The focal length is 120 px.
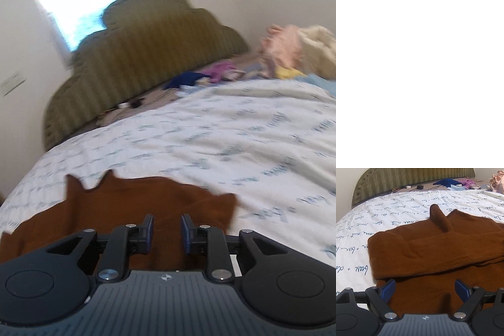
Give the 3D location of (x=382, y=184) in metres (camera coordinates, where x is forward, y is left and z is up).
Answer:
(0.978, 0.373, 0.655)

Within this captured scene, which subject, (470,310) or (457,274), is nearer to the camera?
(470,310)

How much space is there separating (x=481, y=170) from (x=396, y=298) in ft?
8.142

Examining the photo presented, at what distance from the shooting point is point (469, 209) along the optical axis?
41.9 centimetres

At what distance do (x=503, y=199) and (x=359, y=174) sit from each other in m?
1.164

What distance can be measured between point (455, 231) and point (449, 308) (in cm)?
20.5

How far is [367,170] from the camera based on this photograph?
82.3 cm

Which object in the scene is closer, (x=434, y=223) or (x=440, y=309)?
(x=440, y=309)

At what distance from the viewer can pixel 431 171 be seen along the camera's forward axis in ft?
4.003

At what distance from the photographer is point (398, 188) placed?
1.069 metres

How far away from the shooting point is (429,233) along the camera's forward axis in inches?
11.76

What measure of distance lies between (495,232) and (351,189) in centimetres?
114.4

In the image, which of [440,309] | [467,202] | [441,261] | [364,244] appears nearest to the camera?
[440,309]

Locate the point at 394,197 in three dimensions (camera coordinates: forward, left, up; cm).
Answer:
(56.8, 13.6, 28.7)

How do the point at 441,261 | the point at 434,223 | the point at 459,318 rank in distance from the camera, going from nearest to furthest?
the point at 459,318 < the point at 441,261 < the point at 434,223

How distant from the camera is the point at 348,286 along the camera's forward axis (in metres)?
0.199

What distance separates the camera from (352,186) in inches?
32.91

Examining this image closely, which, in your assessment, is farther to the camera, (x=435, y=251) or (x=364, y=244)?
(x=364, y=244)

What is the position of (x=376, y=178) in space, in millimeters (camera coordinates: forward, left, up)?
(909, 418, 699)

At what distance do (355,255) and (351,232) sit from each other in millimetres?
120

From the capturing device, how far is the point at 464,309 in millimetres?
65

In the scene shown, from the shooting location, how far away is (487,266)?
0.207 meters

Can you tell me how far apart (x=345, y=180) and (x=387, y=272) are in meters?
1.080
